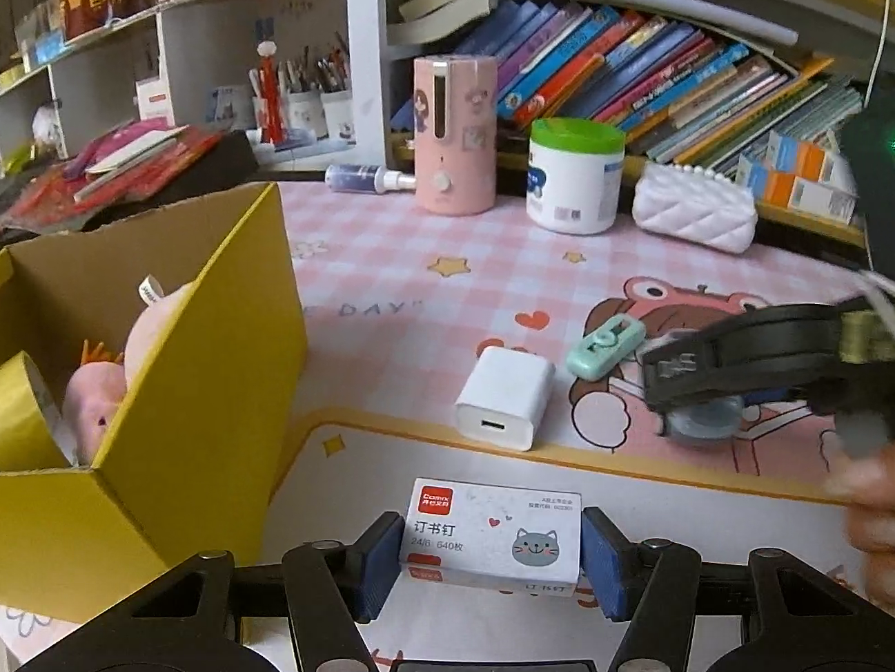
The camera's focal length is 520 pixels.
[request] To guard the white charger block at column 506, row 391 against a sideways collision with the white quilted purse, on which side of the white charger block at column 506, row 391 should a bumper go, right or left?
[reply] right
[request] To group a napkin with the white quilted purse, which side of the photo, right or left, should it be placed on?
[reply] right
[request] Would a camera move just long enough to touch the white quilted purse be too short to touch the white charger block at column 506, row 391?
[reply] no
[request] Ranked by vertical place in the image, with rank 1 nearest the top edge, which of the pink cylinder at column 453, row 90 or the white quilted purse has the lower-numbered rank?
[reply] the pink cylinder
